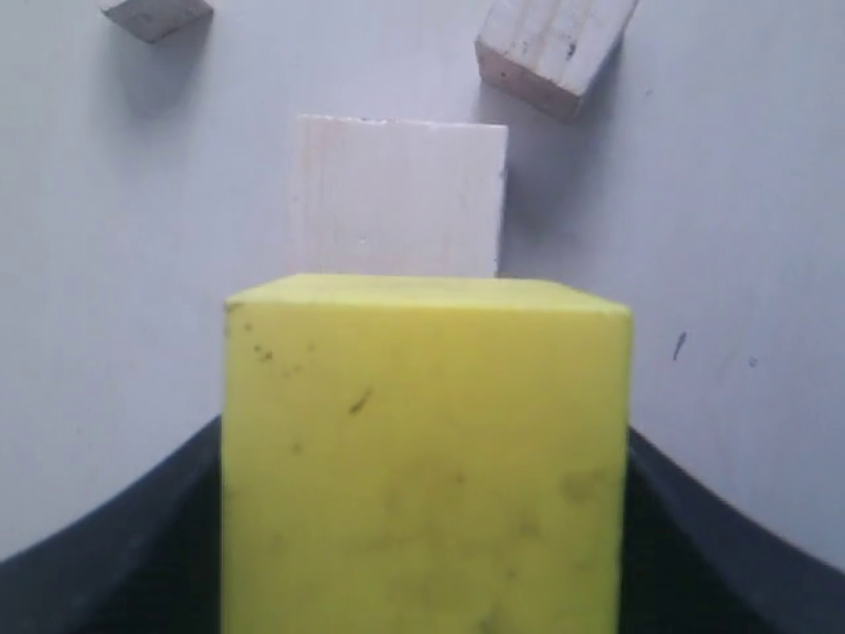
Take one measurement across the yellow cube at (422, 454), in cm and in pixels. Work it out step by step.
Physical size: about 5.4 cm
Opposite edges: (223, 454), (625, 454)
Apparent size = 625 - 223 = 402 px
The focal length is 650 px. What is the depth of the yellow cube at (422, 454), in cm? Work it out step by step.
Depth = focal length * physical size / apparent size = 650 * 5.4 / 402 = 8.7 cm
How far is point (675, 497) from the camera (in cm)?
8.8
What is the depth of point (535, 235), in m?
0.307
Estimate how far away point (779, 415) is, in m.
0.293
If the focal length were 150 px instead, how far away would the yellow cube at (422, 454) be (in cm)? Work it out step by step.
Depth = focal length * physical size / apparent size = 150 * 5.4 / 402 = 2.0 cm
